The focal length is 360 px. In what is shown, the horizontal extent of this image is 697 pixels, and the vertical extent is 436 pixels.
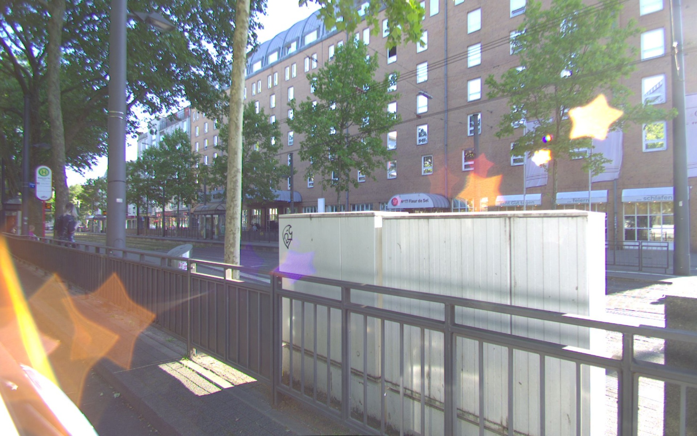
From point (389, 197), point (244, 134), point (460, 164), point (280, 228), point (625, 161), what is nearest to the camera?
point (280, 228)

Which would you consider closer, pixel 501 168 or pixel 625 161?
pixel 625 161

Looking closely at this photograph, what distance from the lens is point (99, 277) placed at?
591 cm

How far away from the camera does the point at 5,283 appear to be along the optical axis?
9278 mm

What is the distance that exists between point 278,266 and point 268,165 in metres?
15.0

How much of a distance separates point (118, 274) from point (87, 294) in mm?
2629

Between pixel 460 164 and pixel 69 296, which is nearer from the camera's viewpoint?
pixel 69 296

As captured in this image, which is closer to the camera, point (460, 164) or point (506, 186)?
point (506, 186)

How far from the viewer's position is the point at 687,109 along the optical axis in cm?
1154

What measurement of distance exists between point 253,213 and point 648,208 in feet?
142

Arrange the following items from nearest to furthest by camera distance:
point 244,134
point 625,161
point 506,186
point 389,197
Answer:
point 244,134 < point 625,161 < point 506,186 < point 389,197

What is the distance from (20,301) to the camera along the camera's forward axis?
23.2ft

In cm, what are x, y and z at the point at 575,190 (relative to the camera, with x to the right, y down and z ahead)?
(1568, -170, 2440)

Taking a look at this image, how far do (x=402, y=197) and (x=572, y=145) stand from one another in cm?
1958

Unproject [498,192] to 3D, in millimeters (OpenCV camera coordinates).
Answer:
(12005, -1834, 27923)

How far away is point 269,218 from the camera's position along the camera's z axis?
4918 centimetres

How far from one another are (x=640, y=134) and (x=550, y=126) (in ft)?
47.2

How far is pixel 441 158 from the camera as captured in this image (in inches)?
1232

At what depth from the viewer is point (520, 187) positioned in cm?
2687

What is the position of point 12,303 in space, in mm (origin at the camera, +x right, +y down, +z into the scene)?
(-6352, 1623, 6958)

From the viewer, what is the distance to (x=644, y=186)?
72.4 ft

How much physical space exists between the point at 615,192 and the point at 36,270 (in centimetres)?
2908

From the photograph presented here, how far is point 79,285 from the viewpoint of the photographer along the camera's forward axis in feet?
22.6
